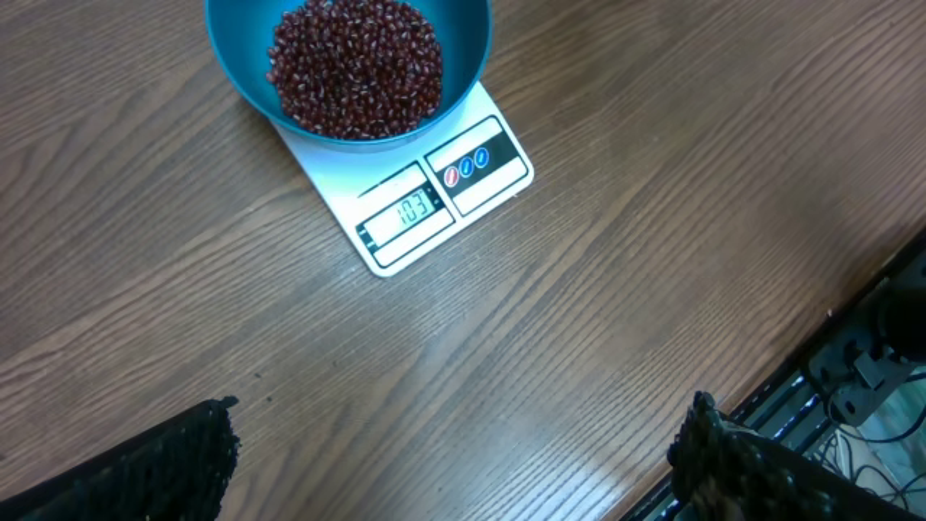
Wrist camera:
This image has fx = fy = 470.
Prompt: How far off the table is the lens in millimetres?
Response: 369

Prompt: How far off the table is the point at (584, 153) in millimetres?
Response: 0

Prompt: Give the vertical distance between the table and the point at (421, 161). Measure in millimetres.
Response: 21

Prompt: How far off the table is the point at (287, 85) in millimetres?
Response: 48

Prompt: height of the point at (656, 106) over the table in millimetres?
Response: 0

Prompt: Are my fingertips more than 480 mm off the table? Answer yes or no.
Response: No.

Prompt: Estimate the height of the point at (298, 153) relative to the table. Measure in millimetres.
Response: 21

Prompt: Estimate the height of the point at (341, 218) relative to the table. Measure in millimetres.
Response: 18

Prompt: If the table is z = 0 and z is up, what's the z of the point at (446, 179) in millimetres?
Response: 19

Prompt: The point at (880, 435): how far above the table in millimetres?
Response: 16

